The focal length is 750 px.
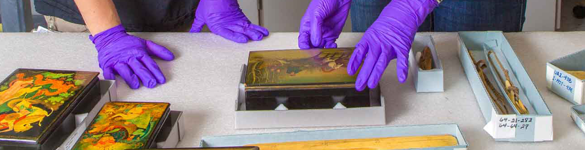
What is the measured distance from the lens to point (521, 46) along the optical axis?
4.74 ft

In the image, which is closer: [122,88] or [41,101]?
[41,101]

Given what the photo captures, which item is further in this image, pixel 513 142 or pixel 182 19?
pixel 182 19

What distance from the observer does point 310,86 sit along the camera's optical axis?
112 cm

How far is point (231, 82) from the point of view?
1322 mm

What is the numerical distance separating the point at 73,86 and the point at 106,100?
72mm

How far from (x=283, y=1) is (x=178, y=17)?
134 cm

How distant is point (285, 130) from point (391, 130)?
0.16m

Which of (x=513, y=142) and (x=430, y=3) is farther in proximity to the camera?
(x=430, y=3)

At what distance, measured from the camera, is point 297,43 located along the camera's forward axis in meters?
1.53

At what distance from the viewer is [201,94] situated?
1.28 meters

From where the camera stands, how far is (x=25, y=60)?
4.78 feet

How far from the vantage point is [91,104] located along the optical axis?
118 cm

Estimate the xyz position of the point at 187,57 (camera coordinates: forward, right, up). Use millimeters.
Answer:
(1459, -204, 34)

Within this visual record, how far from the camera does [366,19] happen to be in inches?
68.4

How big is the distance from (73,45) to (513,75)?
34.0 inches

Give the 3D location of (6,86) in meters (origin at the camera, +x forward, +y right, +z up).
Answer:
(1.18, -0.45, -0.02)

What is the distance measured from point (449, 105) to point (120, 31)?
2.09 ft

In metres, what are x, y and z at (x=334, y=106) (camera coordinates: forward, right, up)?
(1.12, 0.06, -0.05)

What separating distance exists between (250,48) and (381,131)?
501 mm

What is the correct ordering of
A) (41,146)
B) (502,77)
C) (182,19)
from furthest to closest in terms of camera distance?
(182,19), (502,77), (41,146)

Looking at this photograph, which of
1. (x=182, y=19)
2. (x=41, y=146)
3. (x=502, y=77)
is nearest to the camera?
(x=41, y=146)

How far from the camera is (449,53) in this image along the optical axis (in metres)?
1.42
